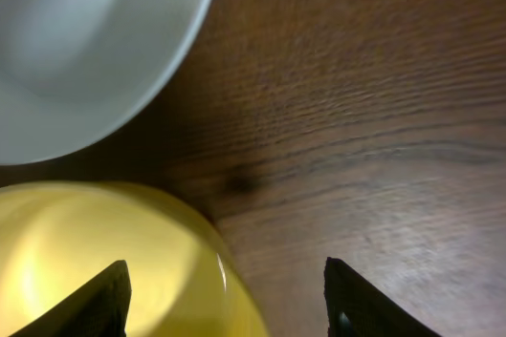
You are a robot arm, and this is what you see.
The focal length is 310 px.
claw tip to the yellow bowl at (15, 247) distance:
9 cm
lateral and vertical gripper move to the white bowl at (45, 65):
7 cm to the left; 6 cm up
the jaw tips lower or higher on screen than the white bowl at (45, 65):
lower
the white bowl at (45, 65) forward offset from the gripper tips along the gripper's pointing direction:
6 cm
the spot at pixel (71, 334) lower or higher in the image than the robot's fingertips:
lower
